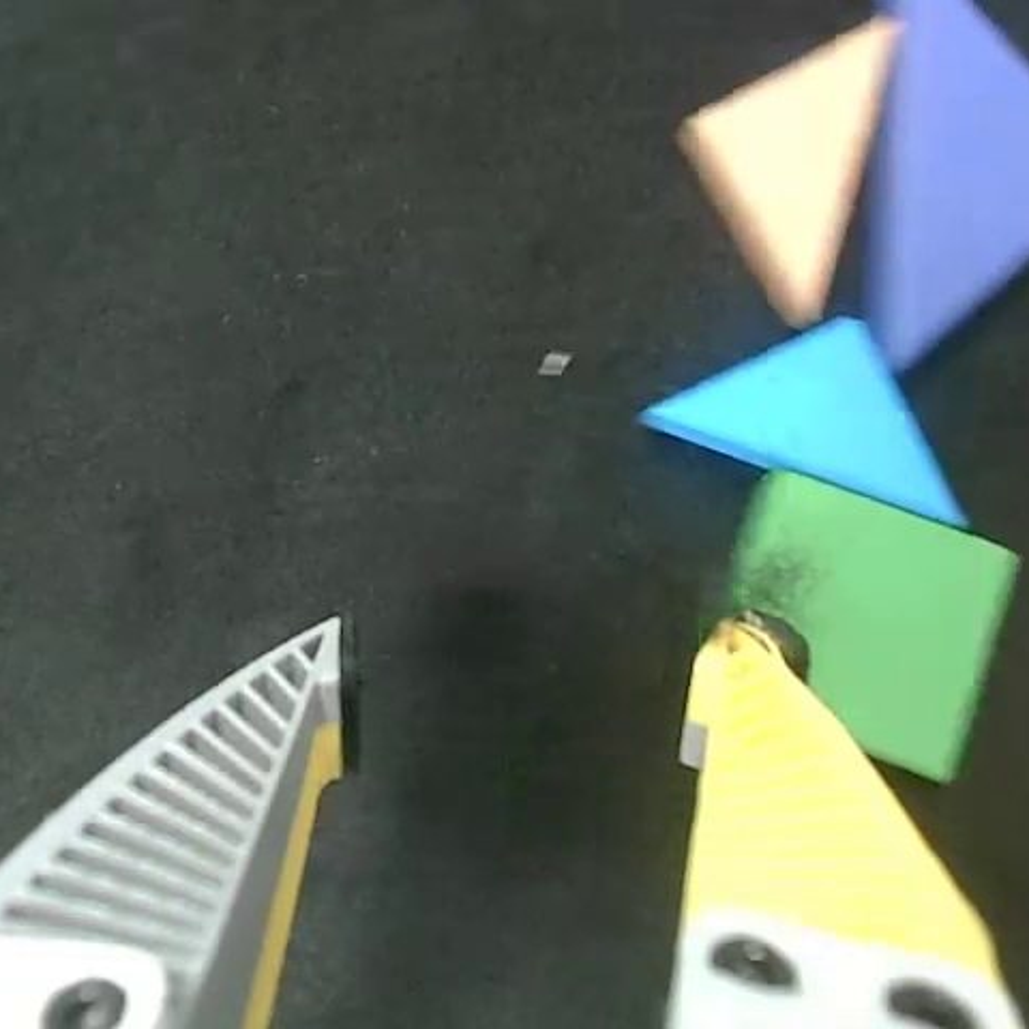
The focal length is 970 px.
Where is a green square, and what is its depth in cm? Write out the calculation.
Position in the image: (884, 614)
Edges: (734, 584), (986, 668)
Size in the image = √((986 − 734)² + (668 − 584)²) = 266 px
Real size ≈ 3.6 cm
Distance from the camera = focal length × real size / size in the image = 970 × 3.6 / 266 = 13.1 cm
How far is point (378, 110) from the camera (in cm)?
15.1
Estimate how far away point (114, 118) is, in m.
0.152
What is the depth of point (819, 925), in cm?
7.9
